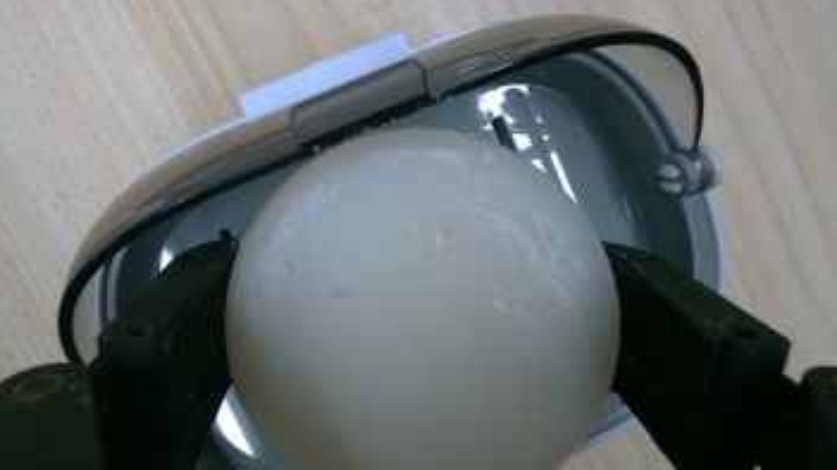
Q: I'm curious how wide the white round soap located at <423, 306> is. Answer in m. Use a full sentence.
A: For the white round soap located at <423, 306>, the width is 0.061 meters.
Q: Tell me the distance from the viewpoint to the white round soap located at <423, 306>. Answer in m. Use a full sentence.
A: Relative to the camera, the white round soap located at <423, 306> sits at a depth of 0.075 meters.
